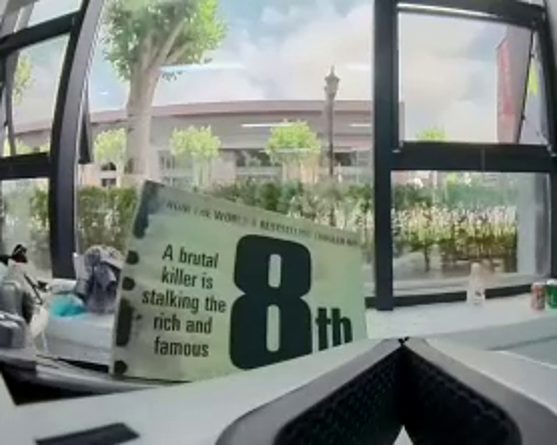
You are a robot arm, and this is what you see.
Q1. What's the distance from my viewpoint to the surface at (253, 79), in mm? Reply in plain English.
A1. Along the camera's viewing axis, the surface at (253, 79) is 1408mm out.

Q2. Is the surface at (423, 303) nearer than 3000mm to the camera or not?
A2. Yes

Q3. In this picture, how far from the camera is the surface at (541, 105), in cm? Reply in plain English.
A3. The camera is separated from the surface at (541, 105) by 104.1cm.

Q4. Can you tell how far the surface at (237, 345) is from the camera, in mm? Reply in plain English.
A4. From the lens, the surface at (237, 345) is about 197mm away.

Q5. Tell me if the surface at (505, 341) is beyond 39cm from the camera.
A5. Yes

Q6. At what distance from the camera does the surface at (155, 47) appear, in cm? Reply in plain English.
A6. The range from the camera to the surface at (155, 47) is 152.6cm.

